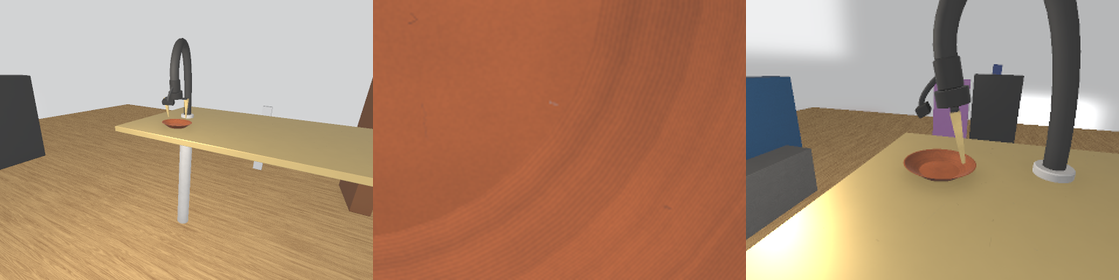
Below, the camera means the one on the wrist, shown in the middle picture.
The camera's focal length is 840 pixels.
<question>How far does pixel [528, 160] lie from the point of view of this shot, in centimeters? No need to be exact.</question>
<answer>Approximately 14 cm</answer>
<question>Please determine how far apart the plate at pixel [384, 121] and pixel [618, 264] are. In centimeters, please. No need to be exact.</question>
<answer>Approximately 5 cm</answer>
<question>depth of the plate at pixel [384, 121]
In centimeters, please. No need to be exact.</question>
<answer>Approximately 14 cm</answer>
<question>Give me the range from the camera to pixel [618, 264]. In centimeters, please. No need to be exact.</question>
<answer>Approximately 14 cm</answer>
